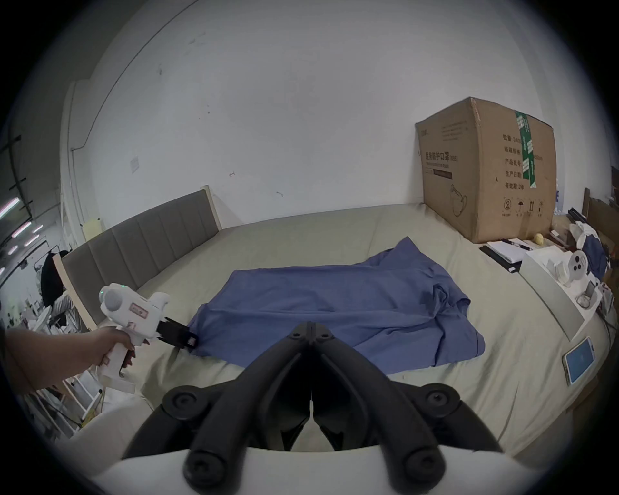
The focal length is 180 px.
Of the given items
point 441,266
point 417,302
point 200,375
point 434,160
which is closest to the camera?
point 200,375

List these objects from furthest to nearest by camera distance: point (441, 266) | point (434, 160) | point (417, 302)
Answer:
point (434, 160), point (441, 266), point (417, 302)

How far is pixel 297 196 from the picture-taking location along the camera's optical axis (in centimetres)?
117.1

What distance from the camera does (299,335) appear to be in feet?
0.300

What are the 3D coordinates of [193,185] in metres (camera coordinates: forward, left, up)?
(1.287, 0.975, 0.528)

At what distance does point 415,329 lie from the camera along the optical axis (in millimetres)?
272

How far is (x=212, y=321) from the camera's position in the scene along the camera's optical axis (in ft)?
1.296

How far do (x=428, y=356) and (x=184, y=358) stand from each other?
18.66 inches

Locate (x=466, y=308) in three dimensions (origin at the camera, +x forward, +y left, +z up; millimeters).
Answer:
(270, -321, -124)

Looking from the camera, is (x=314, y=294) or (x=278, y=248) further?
(x=278, y=248)

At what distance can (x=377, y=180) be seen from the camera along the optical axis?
101.8 cm

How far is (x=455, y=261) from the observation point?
41.3 centimetres

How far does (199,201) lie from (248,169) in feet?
1.423

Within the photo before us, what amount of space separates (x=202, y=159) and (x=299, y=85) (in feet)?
2.949

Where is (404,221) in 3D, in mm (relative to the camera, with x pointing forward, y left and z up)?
(747, -429, 120)

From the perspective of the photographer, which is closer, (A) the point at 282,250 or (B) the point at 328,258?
(B) the point at 328,258

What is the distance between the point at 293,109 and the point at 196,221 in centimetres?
98.5

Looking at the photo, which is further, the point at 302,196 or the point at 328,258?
the point at 302,196

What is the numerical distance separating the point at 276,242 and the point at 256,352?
1.831 feet

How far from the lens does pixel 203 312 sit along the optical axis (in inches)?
16.97

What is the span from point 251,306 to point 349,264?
11.63 inches

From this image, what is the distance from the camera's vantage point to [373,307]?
0.347 m

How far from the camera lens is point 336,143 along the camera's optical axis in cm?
97.0
